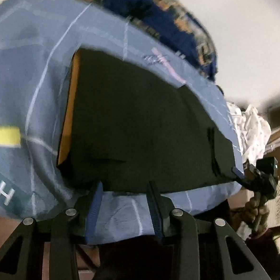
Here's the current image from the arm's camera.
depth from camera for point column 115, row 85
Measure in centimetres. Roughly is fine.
about 16 cm

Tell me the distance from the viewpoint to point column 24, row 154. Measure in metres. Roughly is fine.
about 0.10 m

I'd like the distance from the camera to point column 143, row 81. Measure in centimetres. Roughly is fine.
about 20 cm

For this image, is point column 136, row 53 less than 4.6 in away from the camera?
no

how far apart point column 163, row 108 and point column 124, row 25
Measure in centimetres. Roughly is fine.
about 29 cm

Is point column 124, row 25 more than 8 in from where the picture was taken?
yes

